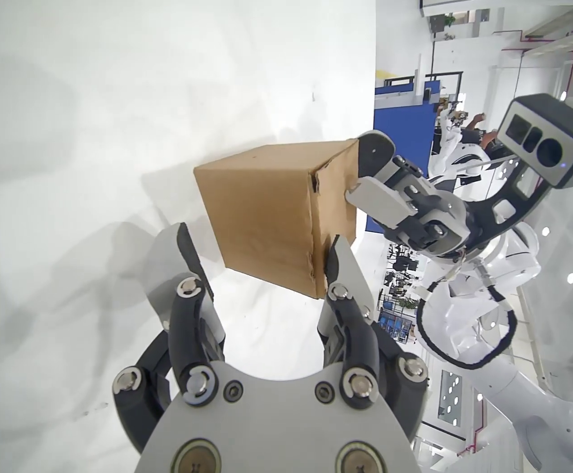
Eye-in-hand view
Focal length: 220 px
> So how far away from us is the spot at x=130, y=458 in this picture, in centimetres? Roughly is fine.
About 12 centimetres.
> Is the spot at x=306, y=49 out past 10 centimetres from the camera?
Yes.
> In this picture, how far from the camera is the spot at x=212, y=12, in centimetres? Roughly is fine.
12 centimetres, roughly.
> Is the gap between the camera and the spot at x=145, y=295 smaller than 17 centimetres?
Yes.
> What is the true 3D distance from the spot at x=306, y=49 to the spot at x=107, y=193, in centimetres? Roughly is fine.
It comes to 23 centimetres.
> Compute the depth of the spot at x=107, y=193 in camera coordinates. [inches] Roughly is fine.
4 inches.
